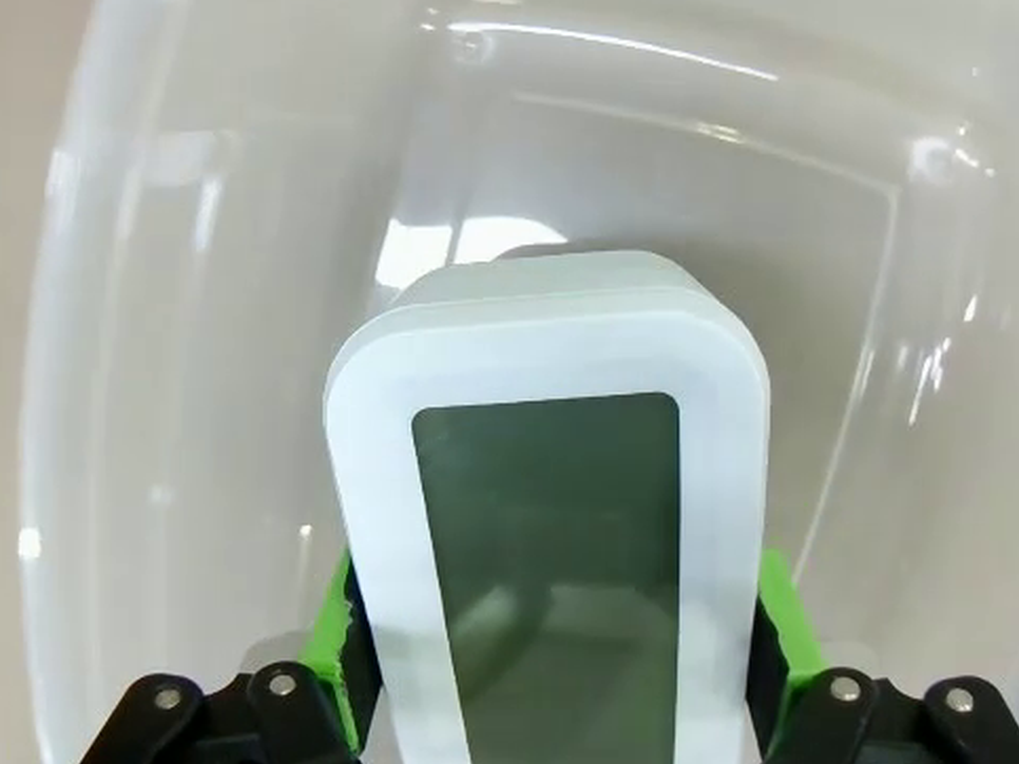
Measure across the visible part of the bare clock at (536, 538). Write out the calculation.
Actual size ≈ 6.1 cm
Edges: (350, 531), (759, 547)
Apparent size = √((759 − 350)² + (547 − 531)²) = 409 px
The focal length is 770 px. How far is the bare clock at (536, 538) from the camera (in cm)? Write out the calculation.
Distance = focal length × actual size ÷ apparent size = 770 × 6.1 ÷ 409 = 11.5 cm
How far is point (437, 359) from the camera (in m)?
0.103
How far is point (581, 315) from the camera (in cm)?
10.0
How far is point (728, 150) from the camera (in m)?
0.152
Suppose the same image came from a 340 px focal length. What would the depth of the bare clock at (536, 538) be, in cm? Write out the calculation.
Distance = focal length × actual size ÷ apparent size = 340 × 6.1 ÷ 409 = 5.1 cm
